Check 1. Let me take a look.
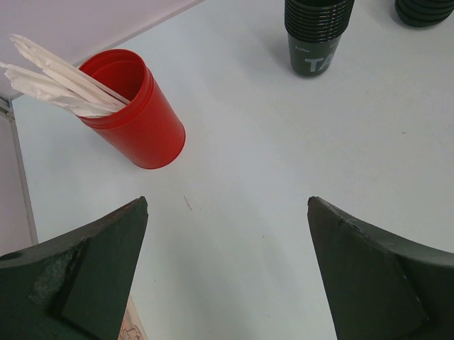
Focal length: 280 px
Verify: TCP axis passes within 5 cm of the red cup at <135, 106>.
no
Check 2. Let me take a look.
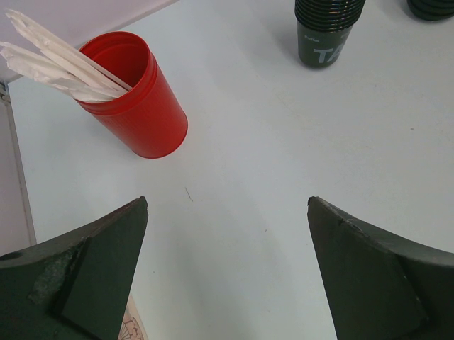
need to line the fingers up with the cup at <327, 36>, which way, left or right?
right
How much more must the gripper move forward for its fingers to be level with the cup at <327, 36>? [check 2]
29.9 cm
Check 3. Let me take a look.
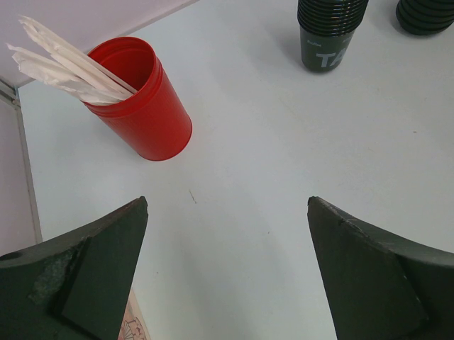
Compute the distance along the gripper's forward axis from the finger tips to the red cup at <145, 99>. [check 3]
19.1 cm
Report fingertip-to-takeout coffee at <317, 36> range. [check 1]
32.1 cm
